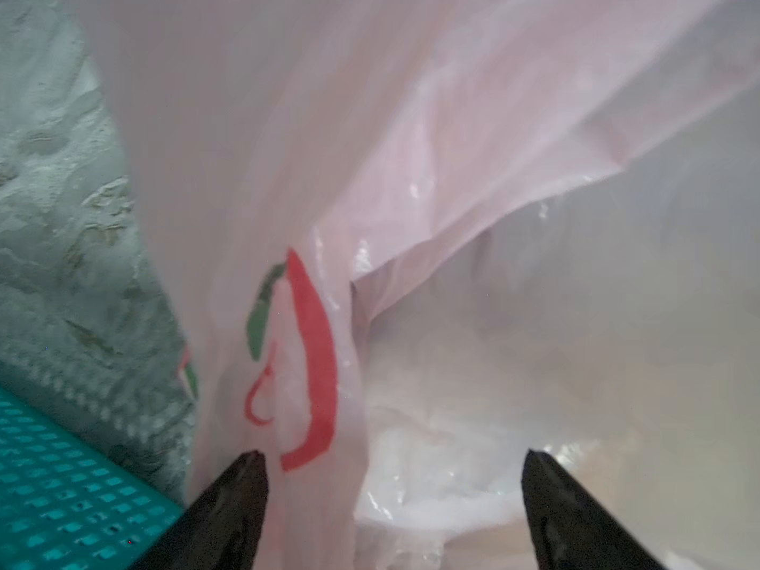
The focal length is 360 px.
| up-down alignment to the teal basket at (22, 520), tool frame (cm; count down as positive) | 6.3 |
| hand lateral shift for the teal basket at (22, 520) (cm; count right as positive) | -15.4 |
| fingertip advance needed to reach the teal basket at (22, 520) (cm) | 2.6 |
